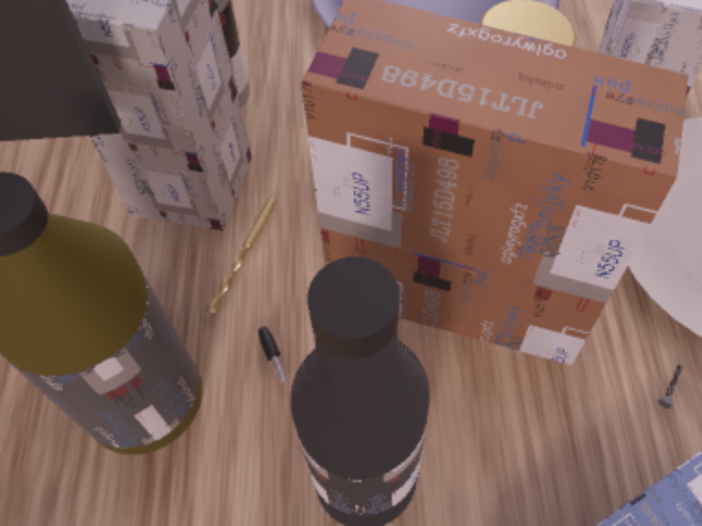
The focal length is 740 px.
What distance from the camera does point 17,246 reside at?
296 millimetres

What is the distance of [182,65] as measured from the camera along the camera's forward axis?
0.410 meters

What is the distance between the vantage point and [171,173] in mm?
482

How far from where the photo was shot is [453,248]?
396mm

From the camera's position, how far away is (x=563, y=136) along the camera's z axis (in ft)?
0.990
